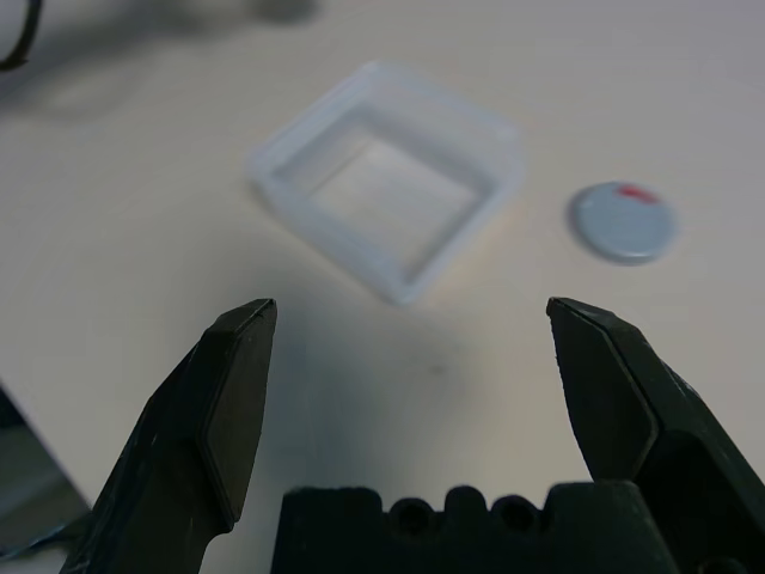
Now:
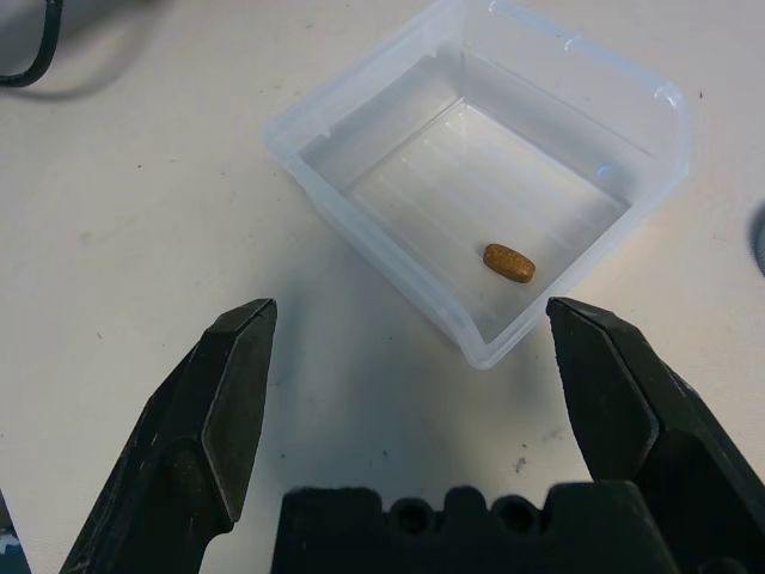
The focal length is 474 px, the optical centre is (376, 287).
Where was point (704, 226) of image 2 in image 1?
[536, 210]
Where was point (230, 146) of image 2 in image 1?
[205, 178]
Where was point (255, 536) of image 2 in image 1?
hidden
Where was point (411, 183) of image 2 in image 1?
[346, 196]
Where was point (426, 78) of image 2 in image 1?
[349, 124]
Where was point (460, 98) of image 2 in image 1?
[375, 137]
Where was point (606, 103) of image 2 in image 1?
[471, 136]
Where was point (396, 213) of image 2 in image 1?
[337, 216]
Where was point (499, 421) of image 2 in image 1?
[418, 339]
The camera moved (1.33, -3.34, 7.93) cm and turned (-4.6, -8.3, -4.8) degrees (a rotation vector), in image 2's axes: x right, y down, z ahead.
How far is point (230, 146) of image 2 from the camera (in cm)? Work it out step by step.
In image 1: (205, 178)
Lens distortion: small
Without the rotation = (205, 178) rotated by (4.6, 8.3, 4.8) degrees = (287, 131)
Parallax in x = 287 - 230 = 57 px
Pixels from centre = 287 - 376 = -89 px
Depth = (focal length * move right - pixels from centre * move ahead) / parallax = (474 * 1.33 - (-89) * 7.93) / 57 = (630.42 - (-705.77)) / 57 = 1336.19 / 57 = 23.4 cm
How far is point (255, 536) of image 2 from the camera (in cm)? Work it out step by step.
In image 1: hidden, so can't triangulate
Estimated depth ≈ 15.0 cm
